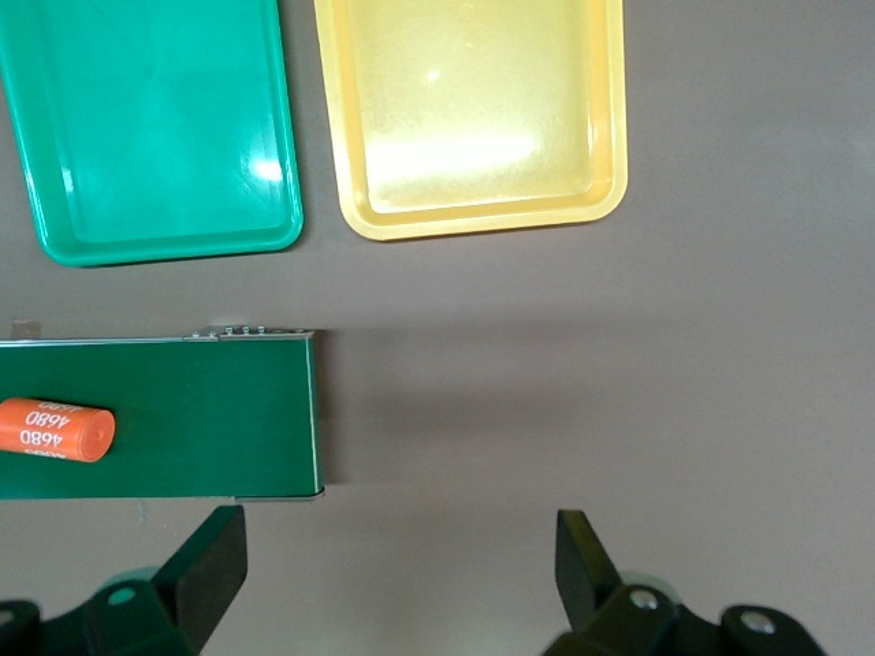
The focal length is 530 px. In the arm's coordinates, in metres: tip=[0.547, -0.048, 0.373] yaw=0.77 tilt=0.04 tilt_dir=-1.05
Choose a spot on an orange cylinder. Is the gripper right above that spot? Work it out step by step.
Orange cylinder: pixel (49, 429)
Going straight down, the gripper lands at: (429, 333)
Gap right in the picture ≈ -0.326 m
Gap up in the picture ≈ -0.065 m
Picture right, in the arm's axes = (cos(yaw), sin(yaw)) = (cos(0.77), sin(0.77)) = (0.718, 0.696)
Picture up, in the arm's axes = (-sin(yaw), cos(yaw)) = (-0.696, 0.718)
Move = gap right × picture right + gap up × picture up = -0.326 × (0.718, 0.696) + (-0.065) × (-0.696, 0.718) = (-0.189, -0.274) m
Goal = tip + move = (0.547, -0.048) + (-0.189, -0.274) = (0.358, -0.322) m
Distance to move = √((-0.189)² + (-0.274)²) = 0.333 m
Lined up (within 0.02 m)? 0.333 ≥ 0.02, so no
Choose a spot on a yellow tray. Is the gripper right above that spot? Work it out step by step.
Yellow tray: pixel (479, 110)
Going straight down, the gripper lands at: (429, 333)
Gap right in the picture ≈ 0.050 m
Gap up in the picture ≈ 0.214 m
Picture right, in the arm's axes = (cos(yaw), sin(yaw)) = (cos(0.77), sin(0.77)) = (0.718, 0.696)
Picture up, in the arm's axes = (-sin(yaw), cos(yaw)) = (-0.696, 0.718)
Move = gap right × picture right + gap up × picture up = 0.050 × (0.718, 0.696) + 0.214 × (-0.696, 0.718) = (-0.113, 0.188) m
Goal = tip + move = (0.547, -0.048) + (-0.113, 0.188) = (0.434, 0.140) m
Distance to move = √((-0.113)² + 0.188²) = 0.219 m
Lined up (within 0.02 m)? 0.219 ≥ 0.02, so no
